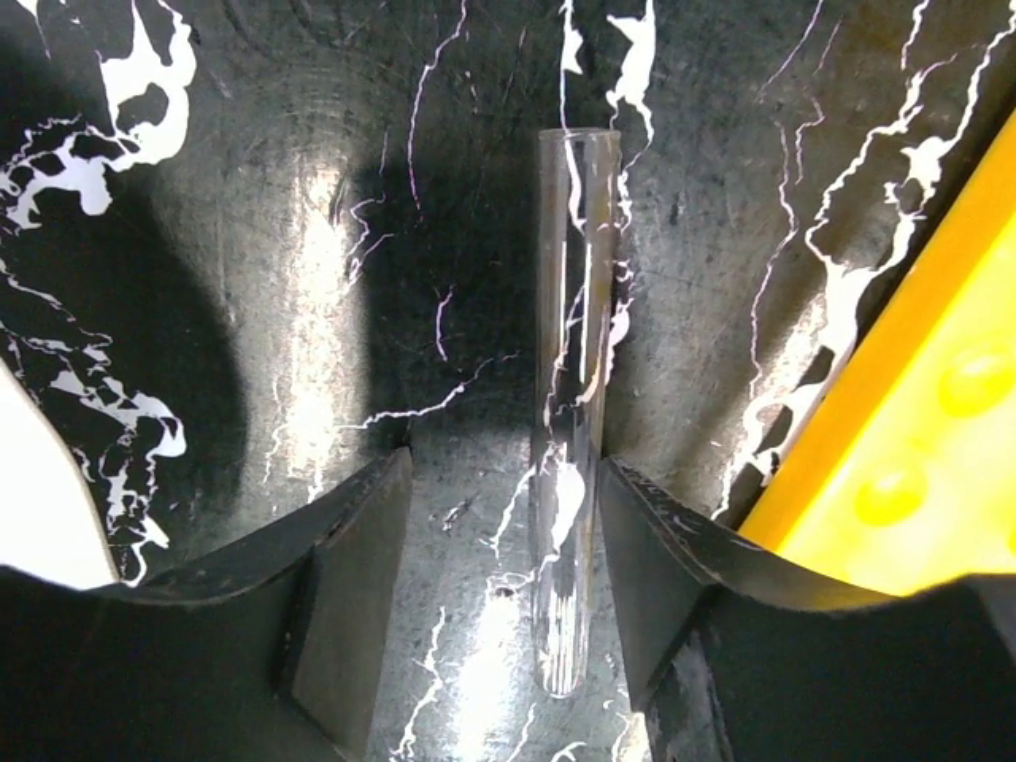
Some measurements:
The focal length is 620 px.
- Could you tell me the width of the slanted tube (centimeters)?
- 1.6 centimeters.
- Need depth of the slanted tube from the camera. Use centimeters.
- 12.1 centimeters.
